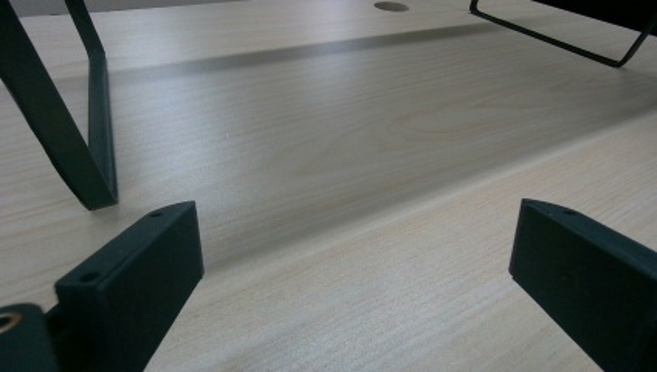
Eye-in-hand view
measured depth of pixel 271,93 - 23.2cm.
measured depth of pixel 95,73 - 22.9cm.
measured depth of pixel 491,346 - 11.1cm.
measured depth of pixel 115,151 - 17.7cm.
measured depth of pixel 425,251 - 14.0cm.
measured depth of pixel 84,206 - 14.7cm.
